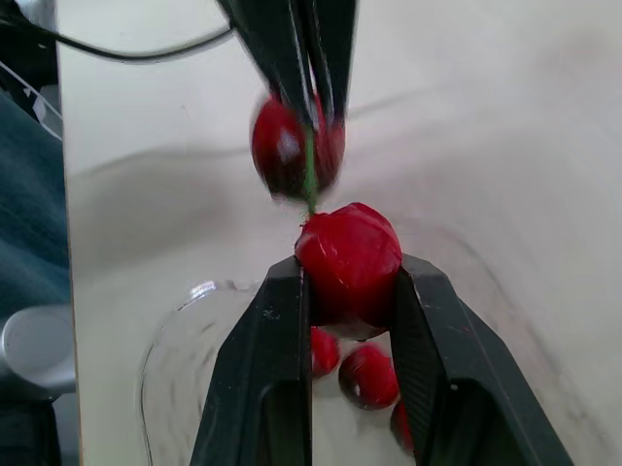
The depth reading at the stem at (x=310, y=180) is 9.0 centimetres.
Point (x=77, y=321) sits 23.9 centimetres from the camera.
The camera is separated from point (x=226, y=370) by 6.3 centimetres.
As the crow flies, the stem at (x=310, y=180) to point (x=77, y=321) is 22.1 centimetres.
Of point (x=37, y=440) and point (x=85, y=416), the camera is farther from point (x=37, y=440).
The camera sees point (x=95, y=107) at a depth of 32.4 centimetres.
